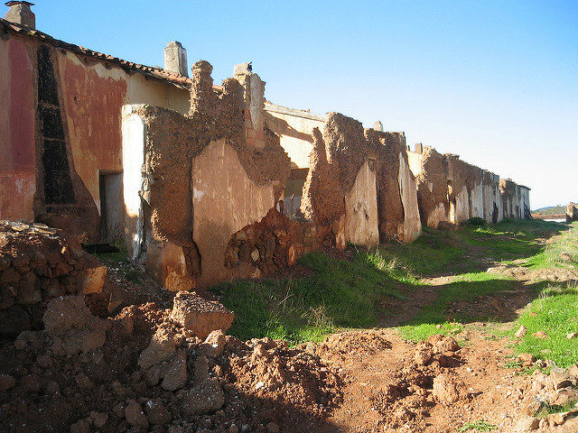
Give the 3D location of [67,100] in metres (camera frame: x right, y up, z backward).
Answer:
(-5.14, 2.69, -11.34)

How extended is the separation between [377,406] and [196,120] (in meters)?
4.93

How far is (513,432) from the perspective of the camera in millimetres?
3818

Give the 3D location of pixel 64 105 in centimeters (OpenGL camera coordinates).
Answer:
(-516, 256, -1125)

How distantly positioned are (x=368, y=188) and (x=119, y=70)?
23.7ft

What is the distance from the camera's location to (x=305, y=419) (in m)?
4.23

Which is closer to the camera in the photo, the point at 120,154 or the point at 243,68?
the point at 243,68

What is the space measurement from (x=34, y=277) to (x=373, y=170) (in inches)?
417

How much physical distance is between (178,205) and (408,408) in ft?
13.9

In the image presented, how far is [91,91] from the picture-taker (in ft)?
39.3

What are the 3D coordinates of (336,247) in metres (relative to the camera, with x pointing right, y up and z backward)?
(1.14, -0.75, -11.74)

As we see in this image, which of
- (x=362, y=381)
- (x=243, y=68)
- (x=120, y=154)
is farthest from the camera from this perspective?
(x=120, y=154)

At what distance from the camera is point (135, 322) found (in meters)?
4.80

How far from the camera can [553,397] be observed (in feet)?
13.3

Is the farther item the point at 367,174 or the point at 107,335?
the point at 367,174

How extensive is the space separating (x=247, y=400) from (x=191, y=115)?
473cm

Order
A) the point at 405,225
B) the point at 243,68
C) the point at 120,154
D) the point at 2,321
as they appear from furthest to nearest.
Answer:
the point at 405,225 > the point at 120,154 > the point at 243,68 > the point at 2,321

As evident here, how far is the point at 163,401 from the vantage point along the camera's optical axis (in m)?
3.89

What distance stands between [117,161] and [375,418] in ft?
33.3

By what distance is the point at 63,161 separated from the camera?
11031mm

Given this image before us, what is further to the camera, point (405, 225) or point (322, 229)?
point (405, 225)

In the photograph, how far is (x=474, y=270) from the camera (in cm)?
1238

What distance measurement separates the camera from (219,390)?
4094mm
